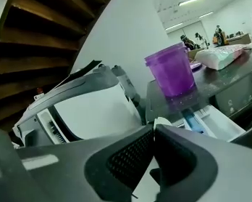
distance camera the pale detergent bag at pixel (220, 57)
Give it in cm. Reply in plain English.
Approximately 28.0 centimeters.
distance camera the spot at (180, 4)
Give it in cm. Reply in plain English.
Approximately 230.4 centimeters.
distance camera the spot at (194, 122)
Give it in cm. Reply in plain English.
Approximately 27.1 centimeters.
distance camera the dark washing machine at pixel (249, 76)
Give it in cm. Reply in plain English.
Approximately 18.5 centimeters.
